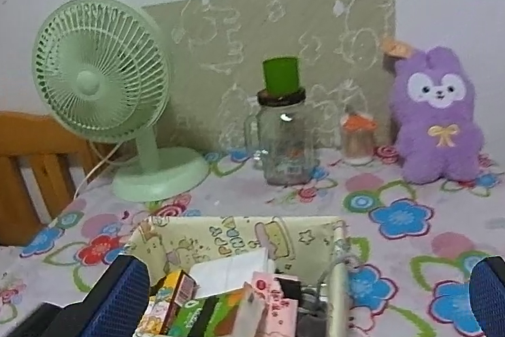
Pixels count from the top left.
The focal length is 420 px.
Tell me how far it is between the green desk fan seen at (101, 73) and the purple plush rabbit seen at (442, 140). 0.478 metres.
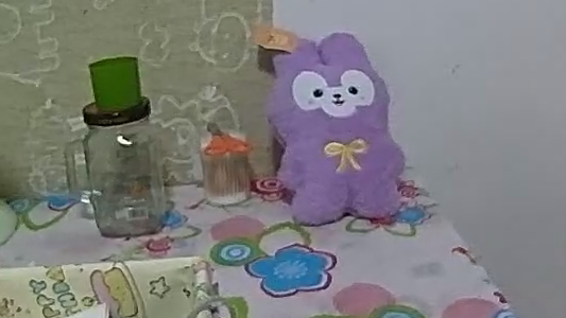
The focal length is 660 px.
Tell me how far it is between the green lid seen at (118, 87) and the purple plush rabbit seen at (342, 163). 0.243 metres.
